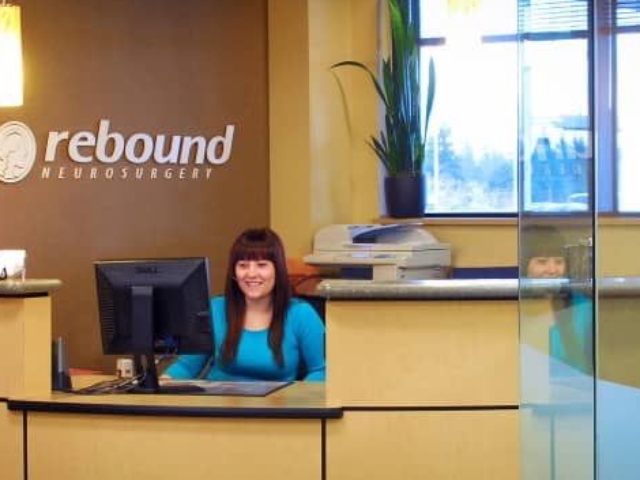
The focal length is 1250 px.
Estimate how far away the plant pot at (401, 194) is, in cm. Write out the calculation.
Edge pixels: (404, 174), (404, 219)
True span ≈ 21.5 cm
Span in the image = 219 − 174 = 45 px
Depth = focal length × true span ÷ span in the image = 1250 × 21.5 ÷ 45 = 597.2 cm
